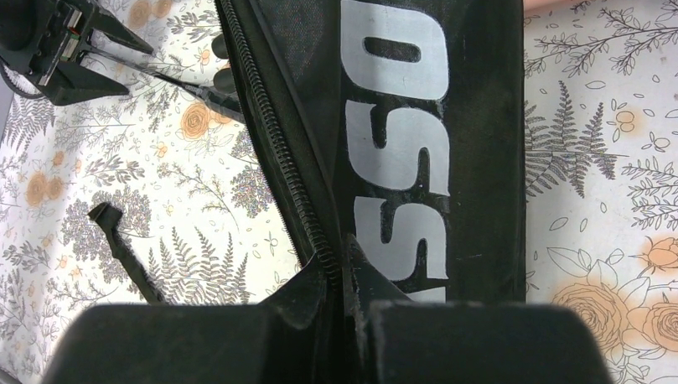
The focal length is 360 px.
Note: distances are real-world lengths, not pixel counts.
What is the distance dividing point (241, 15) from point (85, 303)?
420 millimetres

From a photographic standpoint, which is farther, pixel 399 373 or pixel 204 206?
pixel 204 206

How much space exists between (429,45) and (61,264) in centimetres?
48.1

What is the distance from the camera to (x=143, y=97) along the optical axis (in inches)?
16.23

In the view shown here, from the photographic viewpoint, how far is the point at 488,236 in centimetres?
19.6

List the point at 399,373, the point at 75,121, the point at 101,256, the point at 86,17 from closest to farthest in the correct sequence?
the point at 399,373 → the point at 86,17 → the point at 101,256 → the point at 75,121

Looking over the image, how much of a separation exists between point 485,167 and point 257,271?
0.208 metres

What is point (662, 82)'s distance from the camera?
21.6 centimetres

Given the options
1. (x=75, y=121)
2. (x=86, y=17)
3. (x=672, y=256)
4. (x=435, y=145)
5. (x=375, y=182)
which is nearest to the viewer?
(x=375, y=182)

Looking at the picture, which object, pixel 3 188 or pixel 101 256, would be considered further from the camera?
pixel 3 188

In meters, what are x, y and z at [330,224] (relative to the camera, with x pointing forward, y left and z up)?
(0.108, 0.002, -0.010)

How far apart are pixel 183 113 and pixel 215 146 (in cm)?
6.3

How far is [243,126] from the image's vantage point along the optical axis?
34.5 centimetres

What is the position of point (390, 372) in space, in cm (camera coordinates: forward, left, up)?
(3.0, -0.4, -1.5)

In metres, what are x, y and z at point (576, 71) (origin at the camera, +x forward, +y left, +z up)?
(0.236, -0.156, 0.079)

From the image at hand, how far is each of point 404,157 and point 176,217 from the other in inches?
11.03

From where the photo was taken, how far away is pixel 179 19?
406 mm

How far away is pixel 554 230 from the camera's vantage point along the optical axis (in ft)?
0.744

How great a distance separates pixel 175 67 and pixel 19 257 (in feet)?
1.090

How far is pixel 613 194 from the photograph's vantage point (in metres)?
0.217

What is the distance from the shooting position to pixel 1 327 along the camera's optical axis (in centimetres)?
46.1

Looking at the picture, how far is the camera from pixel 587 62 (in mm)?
233

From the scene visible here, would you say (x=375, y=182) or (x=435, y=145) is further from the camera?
(x=435, y=145)
